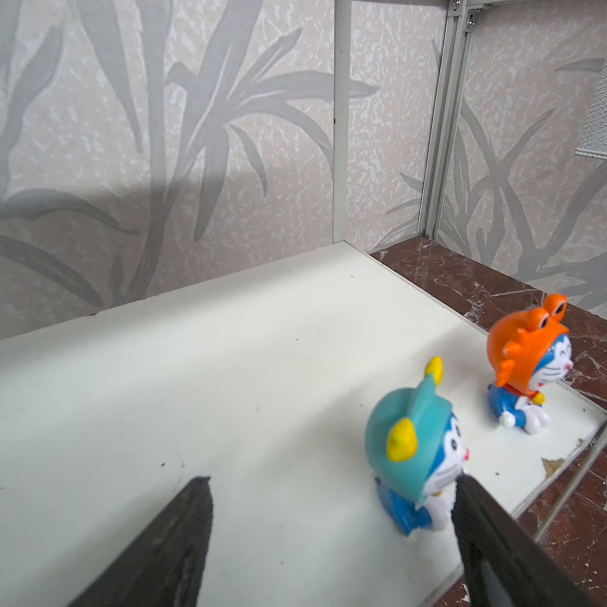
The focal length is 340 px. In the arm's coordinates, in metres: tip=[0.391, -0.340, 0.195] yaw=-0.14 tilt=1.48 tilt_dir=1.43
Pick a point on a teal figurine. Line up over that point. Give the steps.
Teal figurine: at (414, 451)
Going straight down, the gripper lands at: (330, 541)
Gap right in the image ≈ 0.023 m
Gap up in the image ≈ 0.004 m
Image right, in the arm's axes = (cos(yaw), sin(yaw)) = (cos(-0.14), sin(-0.14)) = (0.990, -0.140)
Image up, in the arm's axes = (-sin(yaw), cos(yaw)) = (0.140, 0.990)
Move = gap right * image right + gap up * image up = 0.023 * (0.990, -0.140) + 0.004 * (0.140, 0.990) = (0.023, 0.001) m
New position = tip + move = (0.391, -0.340) + (0.023, 0.001) = (0.414, -0.339) m
Distance to move = sqrt(0.023^2 + 0.001^2) = 0.023 m
Lined up before moving (within 0.02 m)? 0.023 >= 0.02, so no
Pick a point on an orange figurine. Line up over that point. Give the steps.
Orange figurine: at (527, 357)
Going straight down, the gripper lands at: (330, 541)
Gap right in the image ≈ 0.069 m
Gap up in the image ≈ 0.037 m
Image right, in the arm's axes = (cos(yaw), sin(yaw)) = (cos(-0.14), sin(-0.14)) = (0.990, -0.140)
Image up, in the arm's axes = (-sin(yaw), cos(yaw)) = (0.140, 0.990)
Move = gap right * image right + gap up * image up = 0.069 * (0.990, -0.140) + 0.037 * (0.140, 0.990) = (0.073, 0.027) m
New position = tip + move = (0.391, -0.340) + (0.073, 0.027) = (0.464, -0.313) m
Distance to move = sqrt(0.073^2 + 0.027^2) = 0.078 m
Lined up before moving (within 0.02 m)? 0.078 >= 0.02, so no
